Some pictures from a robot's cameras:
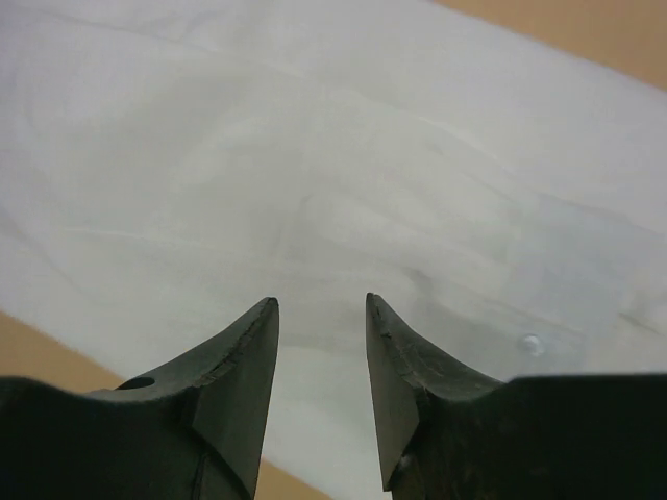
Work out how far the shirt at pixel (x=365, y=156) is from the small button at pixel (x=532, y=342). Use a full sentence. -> The distance separating the shirt at pixel (x=365, y=156) and the small button at pixel (x=532, y=342) is roughly 12.7 cm.
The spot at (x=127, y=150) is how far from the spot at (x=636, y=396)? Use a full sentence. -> The vector from the spot at (x=636, y=396) to the spot at (x=127, y=150) has a length of 24.7 cm.
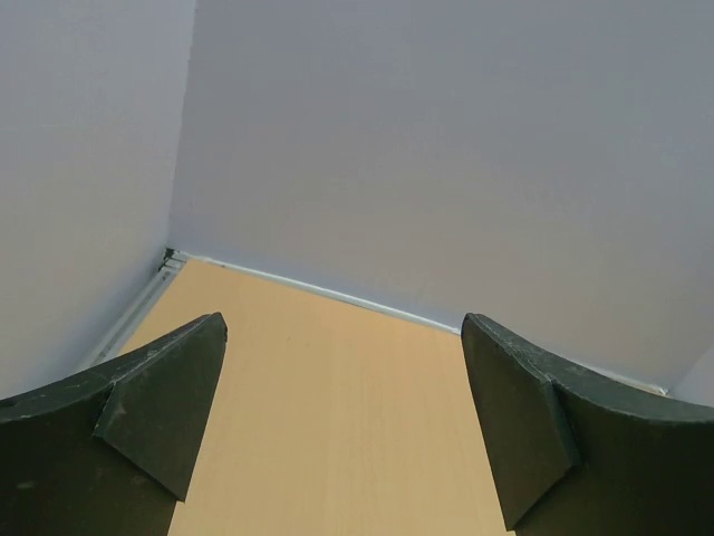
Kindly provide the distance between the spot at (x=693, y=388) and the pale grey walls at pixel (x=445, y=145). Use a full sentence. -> The Euclidean distance from the spot at (x=693, y=388) to the pale grey walls at pixel (x=445, y=145) measures 80.9 cm.
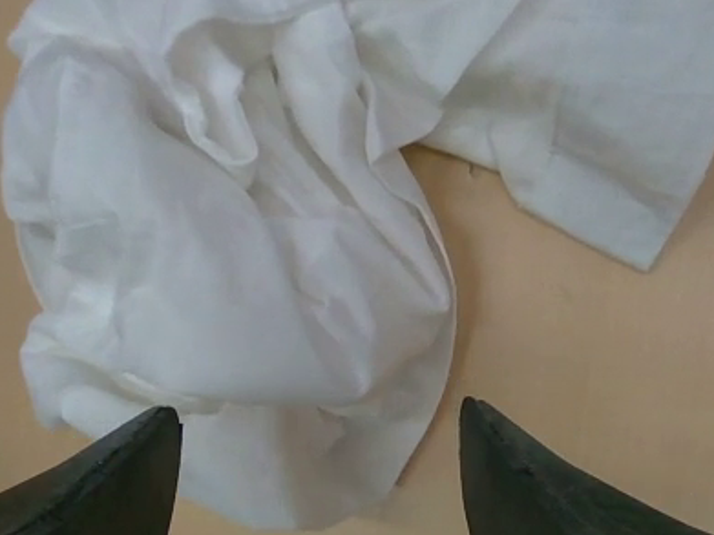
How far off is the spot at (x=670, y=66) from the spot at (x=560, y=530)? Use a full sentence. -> Going straight from the spot at (x=560, y=530) to the spot at (x=670, y=66) covers 25.3 cm.
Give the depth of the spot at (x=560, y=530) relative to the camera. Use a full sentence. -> From where the picture was taken, the spot at (x=560, y=530) is about 8.0 cm away.
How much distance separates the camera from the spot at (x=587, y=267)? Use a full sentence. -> From the viewpoint of this photo, the spot at (x=587, y=267) is 30.1 cm away.
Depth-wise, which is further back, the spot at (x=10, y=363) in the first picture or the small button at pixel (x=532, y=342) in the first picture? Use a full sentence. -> Checking the spot at (x=10, y=363) in the first picture against the small button at pixel (x=532, y=342) in the first picture, the farther from the camera turns out to be the spot at (x=10, y=363) in the first picture.
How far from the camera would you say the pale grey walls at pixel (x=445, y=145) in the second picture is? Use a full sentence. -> The estimated depth of the pale grey walls at pixel (x=445, y=145) in the second picture from the camera is 74.3 cm.
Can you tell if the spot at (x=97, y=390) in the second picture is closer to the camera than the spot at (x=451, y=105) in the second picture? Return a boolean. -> True
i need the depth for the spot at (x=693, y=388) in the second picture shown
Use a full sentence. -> The spot at (x=693, y=388) in the second picture shown appears at a camera distance of 97.7 cm.
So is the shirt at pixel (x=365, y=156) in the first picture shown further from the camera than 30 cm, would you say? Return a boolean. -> False
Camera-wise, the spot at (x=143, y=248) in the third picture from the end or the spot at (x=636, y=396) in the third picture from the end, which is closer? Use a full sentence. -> Of the spot at (x=143, y=248) in the third picture from the end and the spot at (x=636, y=396) in the third picture from the end, nearest the camera position is the spot at (x=636, y=396) in the third picture from the end.
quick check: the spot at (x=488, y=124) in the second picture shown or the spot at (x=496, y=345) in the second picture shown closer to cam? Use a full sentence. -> Comparing the spot at (x=488, y=124) in the second picture shown with the spot at (x=496, y=345) in the second picture shown, the nearer to the camera is the spot at (x=496, y=345) in the second picture shown.
